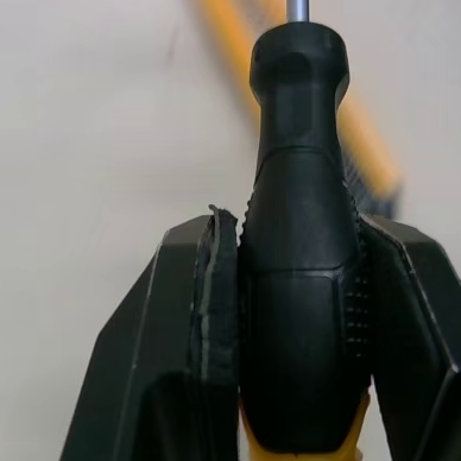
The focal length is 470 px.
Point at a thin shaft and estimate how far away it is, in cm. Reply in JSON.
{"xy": [297, 6], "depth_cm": 10.2}
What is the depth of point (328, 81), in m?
0.092
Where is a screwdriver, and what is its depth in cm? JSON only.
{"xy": [303, 261], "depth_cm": 7.5}
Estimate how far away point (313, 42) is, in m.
0.092
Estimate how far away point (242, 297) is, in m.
0.078
